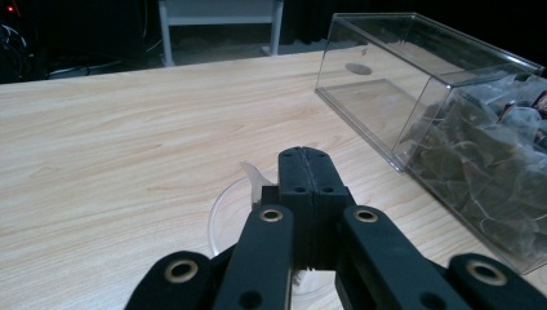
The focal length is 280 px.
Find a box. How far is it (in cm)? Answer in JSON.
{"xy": [407, 71], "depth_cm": 27.8}
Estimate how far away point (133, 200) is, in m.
0.244
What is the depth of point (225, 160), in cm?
29.5
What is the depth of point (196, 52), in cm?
190.5
